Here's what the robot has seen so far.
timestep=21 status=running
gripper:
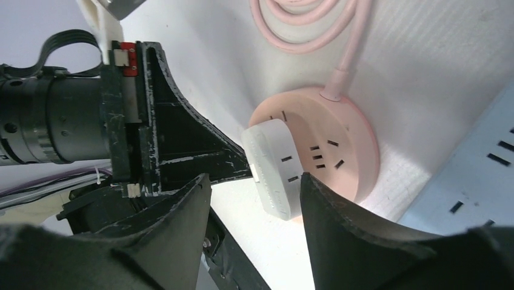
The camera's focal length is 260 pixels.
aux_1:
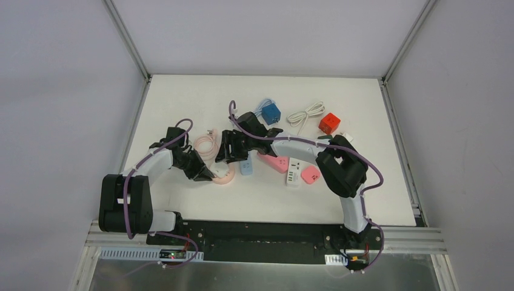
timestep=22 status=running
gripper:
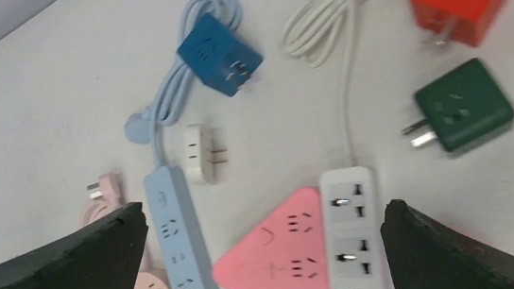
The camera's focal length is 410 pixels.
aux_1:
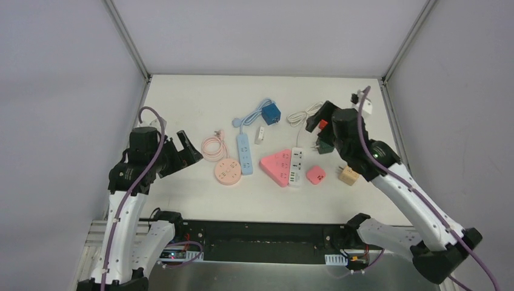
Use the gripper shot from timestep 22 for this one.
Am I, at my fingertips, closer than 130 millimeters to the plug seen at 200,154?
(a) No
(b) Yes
a
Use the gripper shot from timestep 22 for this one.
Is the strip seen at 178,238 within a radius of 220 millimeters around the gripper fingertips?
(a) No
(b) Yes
a
